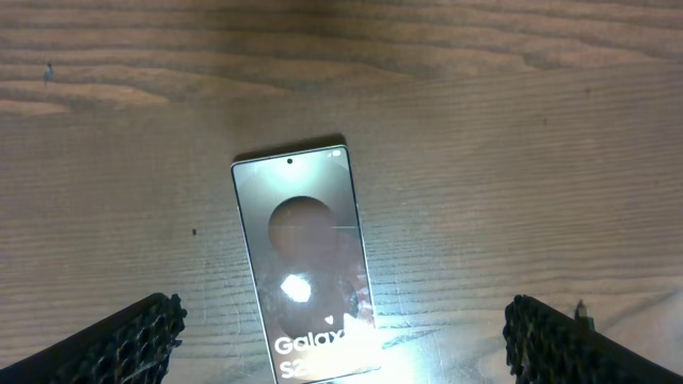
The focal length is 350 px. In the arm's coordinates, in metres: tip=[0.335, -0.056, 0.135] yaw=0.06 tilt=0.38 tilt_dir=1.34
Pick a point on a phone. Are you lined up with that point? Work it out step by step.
Phone: pixel (295, 193)
Spot straight below the gripper: (318, 224)
Error right in the picture ≈ -0.016 m
Error up in the picture ≈ 0.021 m
Picture right, in the arm's axes = (cos(yaw), sin(yaw)) = (cos(0.06), sin(0.06)) = (0.998, 0.060)
Picture up, in the arm's axes = (-sin(yaw), cos(yaw)) = (-0.060, 0.998)
Move = error right · picture right + error up · picture up = -0.016 · (0.998, 0.060) + 0.021 · (-0.060, 0.998) = (-0.017, 0.020) m
Target = tip + move = (0.335, -0.056) + (-0.017, 0.020) = (0.318, -0.036) m
Length of the move = √((-0.017)² + 0.020²) = 0.026 m
Lined up (within 0.02 m)? 0.026 ≥ 0.02, so no
